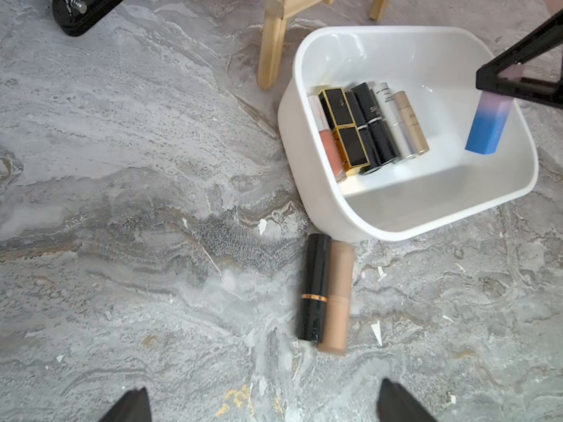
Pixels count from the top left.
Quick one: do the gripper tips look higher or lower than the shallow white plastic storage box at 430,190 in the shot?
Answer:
Lower.
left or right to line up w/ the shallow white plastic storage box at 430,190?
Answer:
Right.
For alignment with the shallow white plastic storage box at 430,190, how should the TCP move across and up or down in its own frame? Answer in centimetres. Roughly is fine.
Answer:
17 cm right and 3 cm down.
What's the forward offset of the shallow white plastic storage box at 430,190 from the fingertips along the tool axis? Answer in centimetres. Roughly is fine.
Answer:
24 cm.
